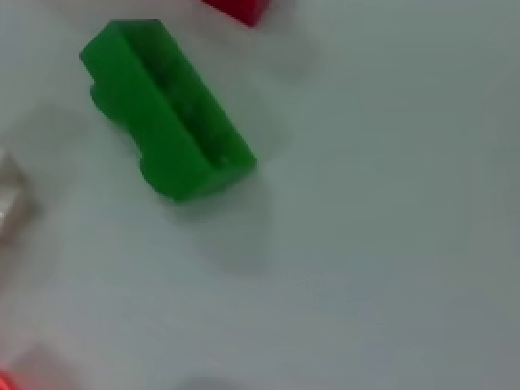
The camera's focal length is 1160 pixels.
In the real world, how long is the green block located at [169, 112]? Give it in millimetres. 34
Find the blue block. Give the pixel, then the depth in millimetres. not in the image
